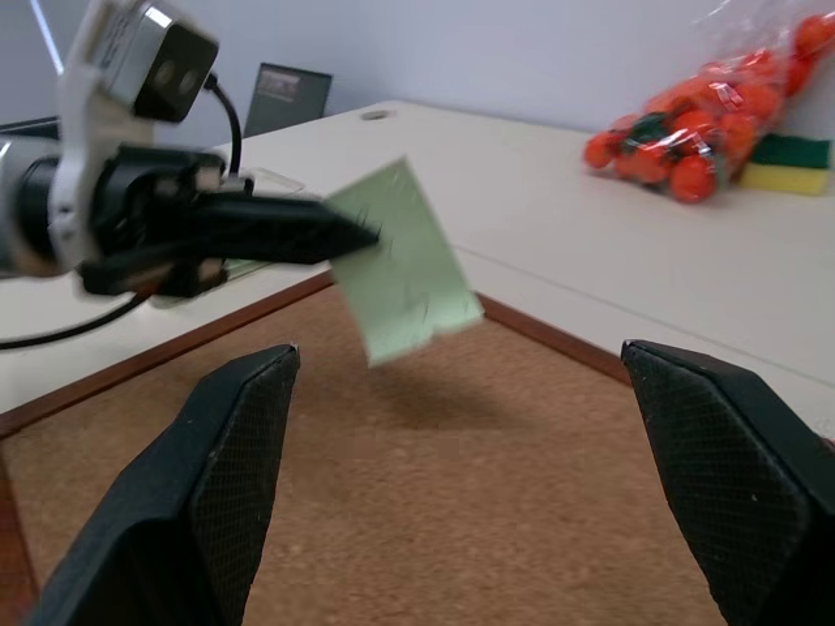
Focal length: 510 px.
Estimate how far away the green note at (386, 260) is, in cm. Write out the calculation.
Real size ~ 7.7 cm
Opposite edges: (349, 185), (428, 342)
Apparent size = sqrt((428 - 349)**2 + (342 - 185)**2) = 176 px
Depth = focal length * real size / apparent size = 510 * 7.7 / 176 = 22.3 cm
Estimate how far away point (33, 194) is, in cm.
20.6
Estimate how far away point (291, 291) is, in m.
0.358
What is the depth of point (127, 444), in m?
0.251
